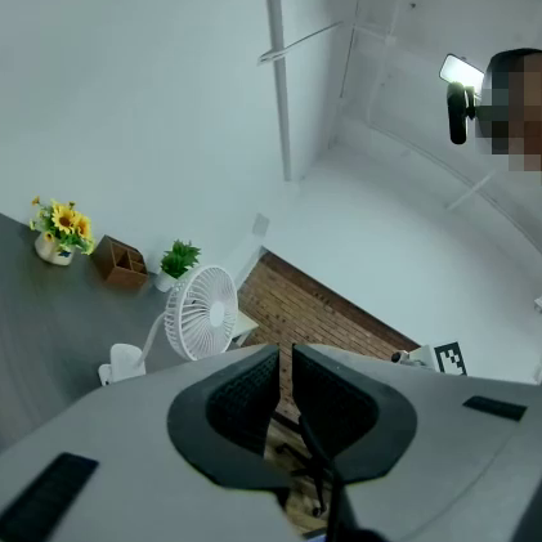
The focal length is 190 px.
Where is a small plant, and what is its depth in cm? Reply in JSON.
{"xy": [180, 259], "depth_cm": 89.8}
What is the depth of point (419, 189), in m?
1.99
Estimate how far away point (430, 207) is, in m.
1.91
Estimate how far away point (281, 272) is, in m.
2.00
